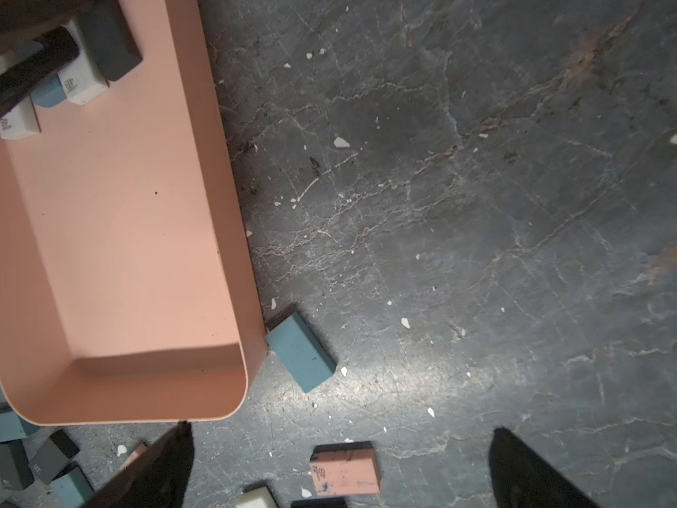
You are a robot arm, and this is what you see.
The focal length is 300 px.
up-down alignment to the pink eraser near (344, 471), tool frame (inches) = 4.5 down
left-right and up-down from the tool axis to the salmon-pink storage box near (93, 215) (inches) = 7.1 to the left and 1.0 up
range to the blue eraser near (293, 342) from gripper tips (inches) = 4.0
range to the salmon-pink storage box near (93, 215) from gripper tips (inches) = 9.1
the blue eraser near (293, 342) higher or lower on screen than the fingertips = higher
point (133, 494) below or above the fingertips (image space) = below
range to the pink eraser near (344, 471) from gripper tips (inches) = 5.1
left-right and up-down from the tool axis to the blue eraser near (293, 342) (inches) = 1.4 to the left and 1.4 down
